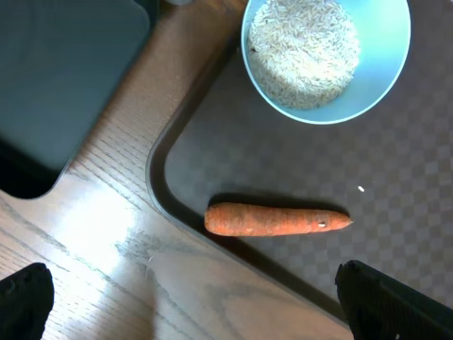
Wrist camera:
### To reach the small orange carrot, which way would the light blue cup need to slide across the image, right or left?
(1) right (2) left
2

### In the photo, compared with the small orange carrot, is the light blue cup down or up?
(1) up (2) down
1

